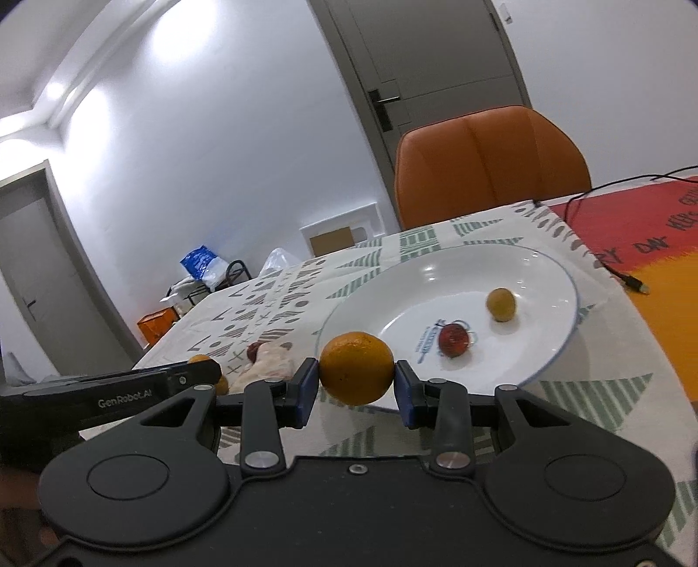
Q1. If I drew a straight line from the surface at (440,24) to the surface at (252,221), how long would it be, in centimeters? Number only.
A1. 157.3

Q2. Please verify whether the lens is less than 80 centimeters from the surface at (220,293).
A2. yes

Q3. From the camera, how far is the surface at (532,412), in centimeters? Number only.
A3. 7.5

